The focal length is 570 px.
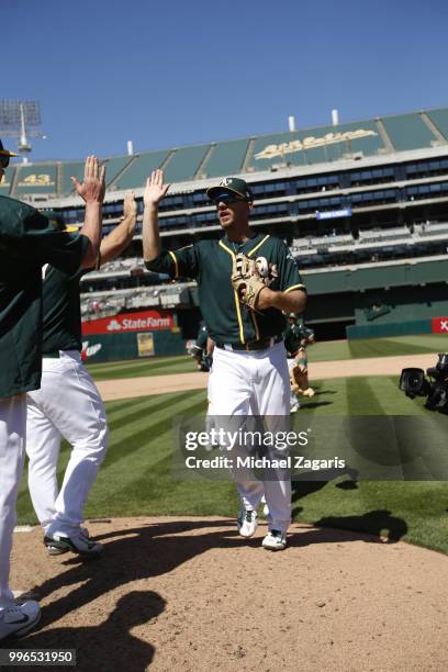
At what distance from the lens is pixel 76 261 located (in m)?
2.90

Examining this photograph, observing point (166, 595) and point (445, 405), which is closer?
point (166, 595)

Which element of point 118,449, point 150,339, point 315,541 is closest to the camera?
point 315,541

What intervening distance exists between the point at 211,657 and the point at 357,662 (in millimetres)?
649

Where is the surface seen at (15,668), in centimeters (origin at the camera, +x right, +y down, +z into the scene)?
(-94, 150, 259)

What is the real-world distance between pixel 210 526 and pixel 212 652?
2.03m

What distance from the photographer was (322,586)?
10.7 feet

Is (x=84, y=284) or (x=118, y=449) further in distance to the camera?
(x=84, y=284)

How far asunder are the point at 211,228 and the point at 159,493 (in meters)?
51.0

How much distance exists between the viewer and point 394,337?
38.2m

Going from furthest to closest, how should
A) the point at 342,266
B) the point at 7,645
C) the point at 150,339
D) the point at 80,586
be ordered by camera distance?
the point at 342,266
the point at 150,339
the point at 80,586
the point at 7,645

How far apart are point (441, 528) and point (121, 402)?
11.5 metres

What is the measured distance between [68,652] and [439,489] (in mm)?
3731

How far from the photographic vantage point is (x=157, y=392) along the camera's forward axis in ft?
54.0

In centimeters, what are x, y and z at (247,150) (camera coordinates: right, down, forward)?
(254, -1989, 6141)

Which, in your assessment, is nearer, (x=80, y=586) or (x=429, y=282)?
(x=80, y=586)

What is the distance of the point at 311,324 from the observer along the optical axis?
50.0 m

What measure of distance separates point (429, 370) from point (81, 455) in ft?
15.1

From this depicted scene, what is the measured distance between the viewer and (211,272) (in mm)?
4129

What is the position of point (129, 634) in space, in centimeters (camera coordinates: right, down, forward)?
(-47, 147, 283)

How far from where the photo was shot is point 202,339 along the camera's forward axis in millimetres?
9461

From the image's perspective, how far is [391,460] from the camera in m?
6.28

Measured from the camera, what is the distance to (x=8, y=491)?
9.24ft
